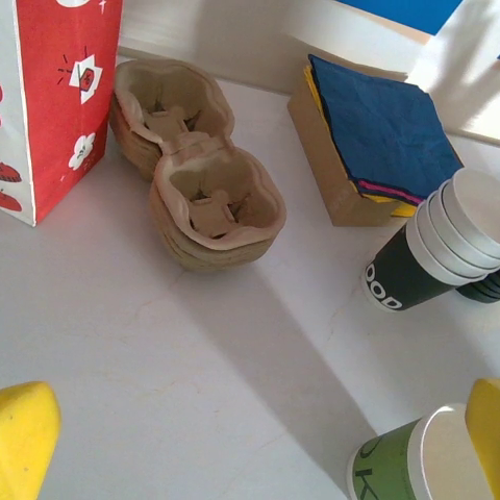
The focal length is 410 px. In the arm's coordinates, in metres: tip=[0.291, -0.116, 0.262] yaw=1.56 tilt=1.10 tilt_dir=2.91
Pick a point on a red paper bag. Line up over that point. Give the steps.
Red paper bag: pixel (25, 94)
Where the gripper would land: (126, 488)
Offset right in the image ≈ -0.109 m
Offset up in the image ≈ 0.190 m
Image right, in the arm's axes = (cos(yaw), sin(yaw)) = (cos(1.56), sin(1.56)) = (0.011, 1.000)
Image up, in the arm's axes = (-sin(yaw), cos(yaw)) = (-1.000, 0.011)
Move = offset right * image right + offset up * image up = -0.109 * (0.011, 1.000) + 0.190 * (-1.000, 0.011) = (-0.191, -0.107) m
Goal = tip + move = (0.291, -0.116) + (-0.191, -0.107) = (0.100, -0.223) m
Length of the move = sqrt((-0.191)^2 + (-0.107)^2) = 0.219 m
Lined up to begin with (within 0.02 m)? 0.219 >= 0.02, so no
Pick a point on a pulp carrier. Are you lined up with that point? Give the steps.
Pulp carrier: pixel (219, 203)
Where the gripper would land: (126, 488)
Offset right in the image ≈ 0.042 m
Offset up in the image ≈ 0.234 m
Image right, in the arm's axes = (cos(yaw), sin(yaw)) = (cos(1.56), sin(1.56)) = (0.011, 1.000)
Image up, in the arm's axes = (-sin(yaw), cos(yaw)) = (-1.000, 0.011)
Move = offset right * image right + offset up * image up = 0.042 * (0.011, 1.000) + 0.234 * (-1.000, 0.011) = (-0.234, 0.045) m
Goal = tip + move = (0.291, -0.116) + (-0.234, 0.045) = (0.057, -0.071) m
Length of the move = sqrt((-0.234)^2 + 0.045^2) = 0.238 m
Lined up (within 0.02 m)? 0.238 >= 0.02, so no
